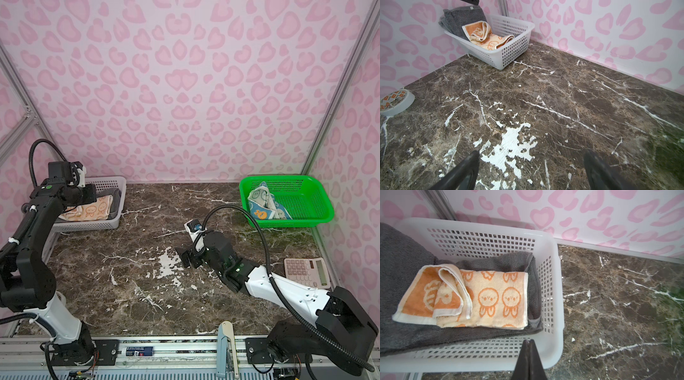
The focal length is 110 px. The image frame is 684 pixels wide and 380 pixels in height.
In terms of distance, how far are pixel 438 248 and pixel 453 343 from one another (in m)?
0.225

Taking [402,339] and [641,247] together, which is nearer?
[402,339]

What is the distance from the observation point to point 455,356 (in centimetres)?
18.8

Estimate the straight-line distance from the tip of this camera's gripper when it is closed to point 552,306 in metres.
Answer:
0.141

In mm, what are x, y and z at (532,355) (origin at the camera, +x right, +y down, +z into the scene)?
(3, 45, 72)

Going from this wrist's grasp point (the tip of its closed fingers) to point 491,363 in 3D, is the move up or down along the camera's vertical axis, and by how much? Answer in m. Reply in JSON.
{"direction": "down", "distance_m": 0.072}

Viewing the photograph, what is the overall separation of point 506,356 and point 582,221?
0.393 m

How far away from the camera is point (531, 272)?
277 millimetres

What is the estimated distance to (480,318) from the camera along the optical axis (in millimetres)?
241

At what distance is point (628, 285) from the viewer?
0.368 m

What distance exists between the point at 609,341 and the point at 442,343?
0.428m

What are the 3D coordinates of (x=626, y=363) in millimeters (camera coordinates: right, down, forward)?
(279, 210, 301)

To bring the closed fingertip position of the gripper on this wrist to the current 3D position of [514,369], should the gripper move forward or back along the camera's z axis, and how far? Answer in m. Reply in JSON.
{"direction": "back", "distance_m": 0.031}

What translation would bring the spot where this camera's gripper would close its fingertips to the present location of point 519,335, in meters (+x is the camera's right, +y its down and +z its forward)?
(-0.020, 0.070, 0.179)

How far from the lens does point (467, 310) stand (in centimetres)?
22.2

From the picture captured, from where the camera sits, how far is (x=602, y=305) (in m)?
0.338

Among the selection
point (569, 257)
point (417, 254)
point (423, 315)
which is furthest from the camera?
point (569, 257)

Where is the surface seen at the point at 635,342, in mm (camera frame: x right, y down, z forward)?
(323, 163, 319)

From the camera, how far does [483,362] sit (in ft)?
0.579

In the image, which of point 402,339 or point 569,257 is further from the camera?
point 569,257

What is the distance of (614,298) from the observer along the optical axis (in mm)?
349

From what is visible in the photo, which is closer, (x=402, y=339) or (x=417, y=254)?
(x=402, y=339)

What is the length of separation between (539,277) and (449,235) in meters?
0.239

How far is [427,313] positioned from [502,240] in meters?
0.209

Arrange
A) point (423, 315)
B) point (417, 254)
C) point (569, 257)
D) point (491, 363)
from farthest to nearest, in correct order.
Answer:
1. point (569, 257)
2. point (417, 254)
3. point (423, 315)
4. point (491, 363)

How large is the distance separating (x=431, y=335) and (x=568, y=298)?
13.50 inches

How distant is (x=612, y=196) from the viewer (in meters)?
0.261
